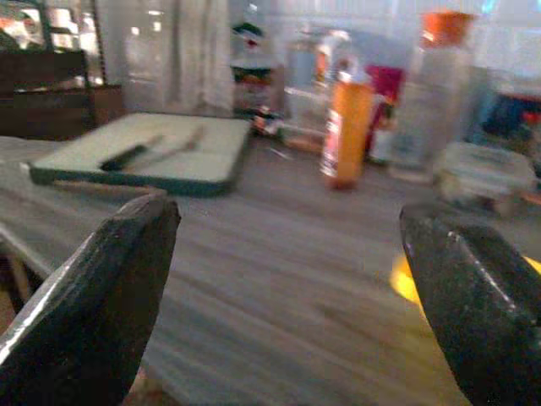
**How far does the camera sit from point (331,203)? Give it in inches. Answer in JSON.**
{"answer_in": 18}

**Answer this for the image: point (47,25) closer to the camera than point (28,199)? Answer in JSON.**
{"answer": false}

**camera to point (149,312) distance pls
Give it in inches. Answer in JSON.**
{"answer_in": 3}

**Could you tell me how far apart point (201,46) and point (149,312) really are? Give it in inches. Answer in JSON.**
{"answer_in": 38}

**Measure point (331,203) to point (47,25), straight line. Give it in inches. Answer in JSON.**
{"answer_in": 44}

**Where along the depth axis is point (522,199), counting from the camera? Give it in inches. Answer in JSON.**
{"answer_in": 19}

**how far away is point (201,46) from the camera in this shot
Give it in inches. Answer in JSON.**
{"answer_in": 37}

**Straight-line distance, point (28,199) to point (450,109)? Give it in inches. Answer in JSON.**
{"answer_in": 23}

